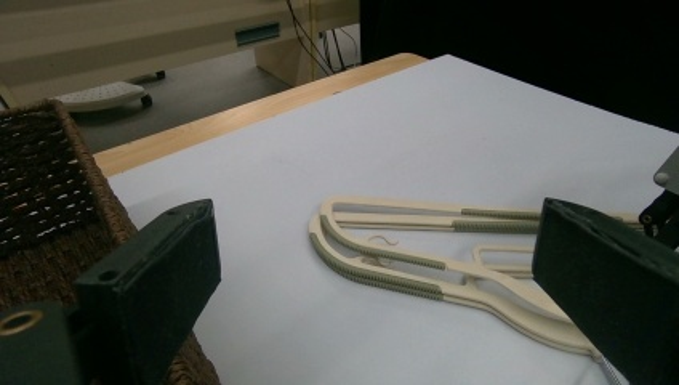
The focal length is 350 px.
Operator: How far into the scene is the spot at pixel (x=505, y=364), counting from the camera?
(A) 23.6 cm
(B) 45.0 cm
Robot: A
Operator: Say how far the spot at pixel (x=63, y=255) is from the spot at pixel (x=309, y=328).
(A) 22.3 cm
(B) 39.5 cm
Robot: A
Operator: Under 80 cm from the camera, the spot at pixel (x=287, y=225)?
(A) No
(B) Yes
Robot: B
Operator: How far is the spot at pixel (x=106, y=217) located from the spot at pixel (x=505, y=364)?
(A) 26.0 cm
(B) 15.5 cm
Robot: A
Operator: Does the spot at pixel (x=495, y=352) or the spot at pixel (x=63, y=255) sit farther from the camera?
(A) the spot at pixel (x=495, y=352)
(B) the spot at pixel (x=63, y=255)
Robot: B
Operator: Work out whether the spot at pixel (x=492, y=275) or the spot at pixel (x=106, y=217) is the more distant one.
(A) the spot at pixel (x=106, y=217)
(B) the spot at pixel (x=492, y=275)
Robot: B
